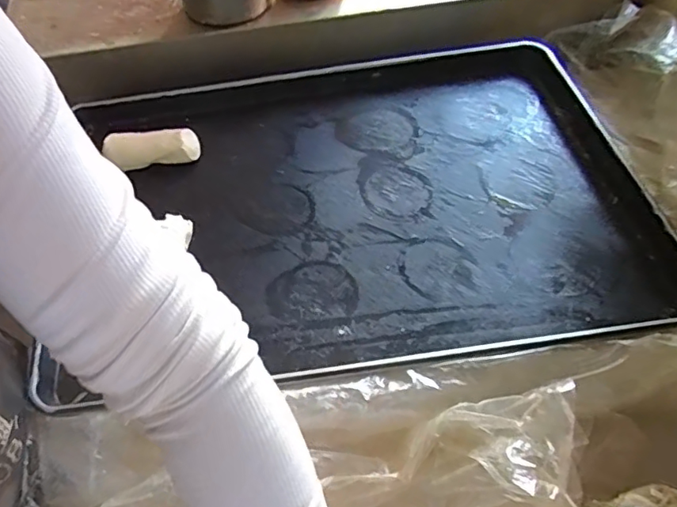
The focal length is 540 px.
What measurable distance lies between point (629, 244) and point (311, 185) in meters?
0.319

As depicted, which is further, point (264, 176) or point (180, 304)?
point (264, 176)

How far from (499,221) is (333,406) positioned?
0.277m

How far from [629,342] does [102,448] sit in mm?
432

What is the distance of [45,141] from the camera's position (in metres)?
0.216

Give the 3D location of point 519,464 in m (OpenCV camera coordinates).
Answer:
(0.127, 0.151, 0.394)

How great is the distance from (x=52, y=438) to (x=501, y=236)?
46.2cm

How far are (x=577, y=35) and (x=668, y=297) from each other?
0.378 meters

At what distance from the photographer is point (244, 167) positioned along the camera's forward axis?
607 mm

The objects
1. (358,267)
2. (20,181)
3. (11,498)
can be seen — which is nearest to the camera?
(20,181)

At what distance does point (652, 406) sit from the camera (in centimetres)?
46.3

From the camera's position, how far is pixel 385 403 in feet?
1.413

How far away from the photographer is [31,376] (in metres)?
0.423

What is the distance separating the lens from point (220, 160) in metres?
0.604

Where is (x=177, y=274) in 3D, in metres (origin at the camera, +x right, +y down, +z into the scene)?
(-0.081, 0.011, 0.261)

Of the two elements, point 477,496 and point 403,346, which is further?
point 403,346

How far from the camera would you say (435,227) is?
22.75 inches

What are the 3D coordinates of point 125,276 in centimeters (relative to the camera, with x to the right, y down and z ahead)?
(-10.0, 1.1, 24.1)

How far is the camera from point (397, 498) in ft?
1.346

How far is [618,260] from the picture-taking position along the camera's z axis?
1.814ft

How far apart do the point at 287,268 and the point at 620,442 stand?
1.047 ft

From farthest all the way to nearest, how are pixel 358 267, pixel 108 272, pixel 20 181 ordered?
pixel 358 267 > pixel 108 272 > pixel 20 181

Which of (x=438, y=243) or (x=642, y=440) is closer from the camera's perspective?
(x=642, y=440)
